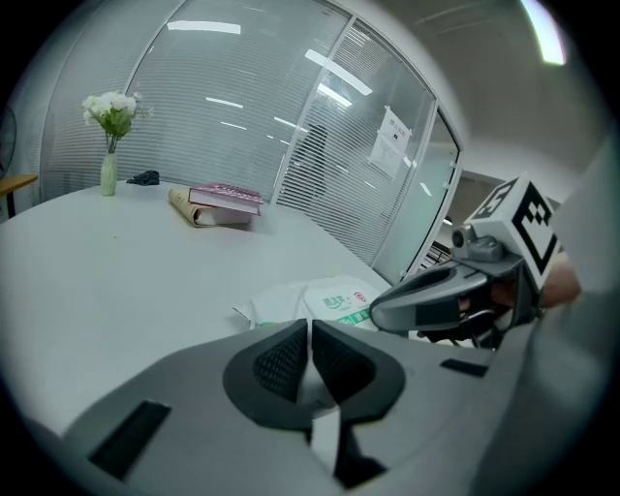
Give me the depth of the spot at (419, 218).

156.4 cm

How much more distant than the spot at (374, 319) is the pack at pixel (333, 298)?

2.3 cm

Tell me how far into the scene the spot at (242, 201) sits, measured from the camera.

29.7 cm

How far apart are the pack at pixel (333, 298) and the spot at (419, 218) in real space, point to point?

200.6 cm

